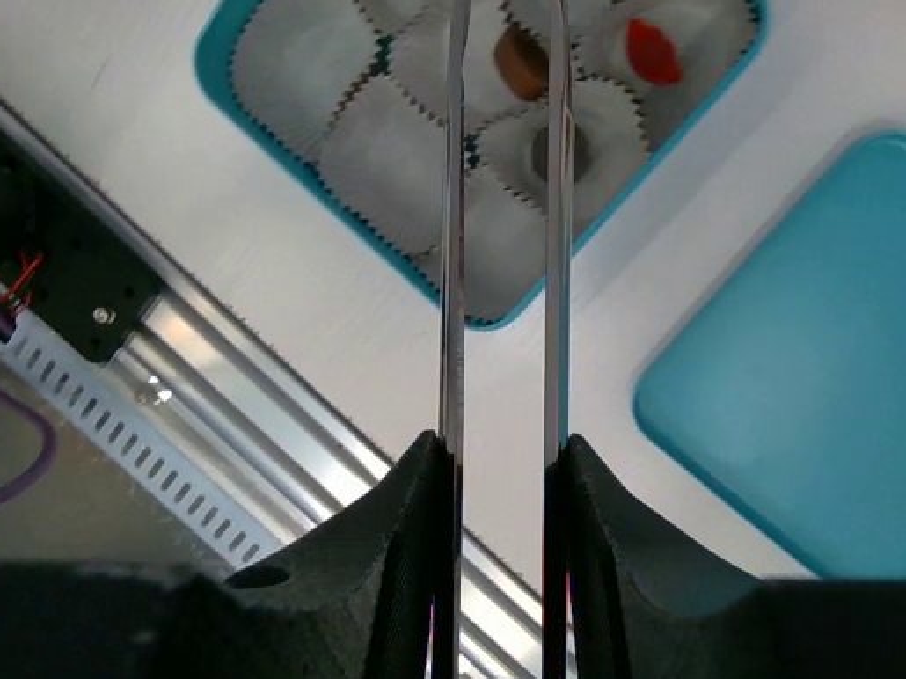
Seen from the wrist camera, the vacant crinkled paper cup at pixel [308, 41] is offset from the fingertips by 10.0 cm left.
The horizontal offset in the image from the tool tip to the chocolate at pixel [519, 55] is 0.3 cm right.
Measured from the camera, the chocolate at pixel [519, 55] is 30.3 cm away.
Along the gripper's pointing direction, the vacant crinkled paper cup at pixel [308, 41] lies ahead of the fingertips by 25.4 cm.
